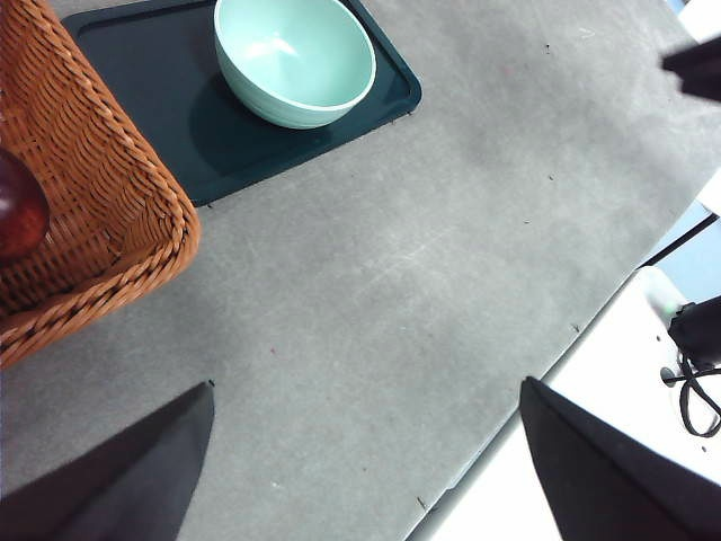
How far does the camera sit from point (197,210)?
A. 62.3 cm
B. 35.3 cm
B
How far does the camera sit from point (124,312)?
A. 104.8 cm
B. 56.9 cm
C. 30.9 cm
C
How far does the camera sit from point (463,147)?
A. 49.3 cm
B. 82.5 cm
A
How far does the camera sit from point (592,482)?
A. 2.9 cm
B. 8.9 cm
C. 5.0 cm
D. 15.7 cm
B
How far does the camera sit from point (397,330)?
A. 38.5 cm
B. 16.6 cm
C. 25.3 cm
A
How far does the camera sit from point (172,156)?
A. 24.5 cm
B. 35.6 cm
B
